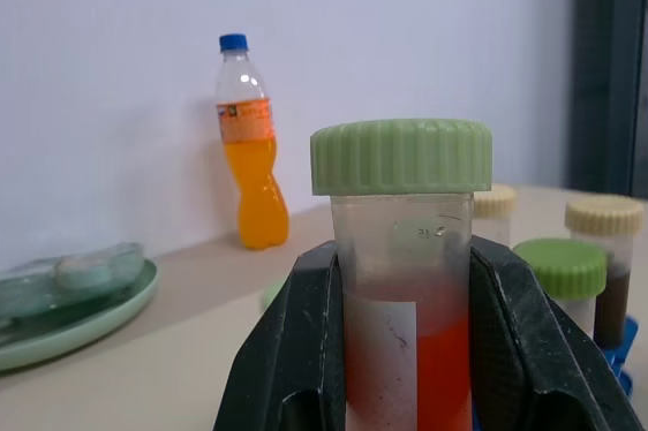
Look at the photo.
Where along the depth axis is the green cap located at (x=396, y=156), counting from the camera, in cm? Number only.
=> 7.1
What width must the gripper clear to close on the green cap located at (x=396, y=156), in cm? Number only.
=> 1.2
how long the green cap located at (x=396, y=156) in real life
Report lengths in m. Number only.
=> 0.031
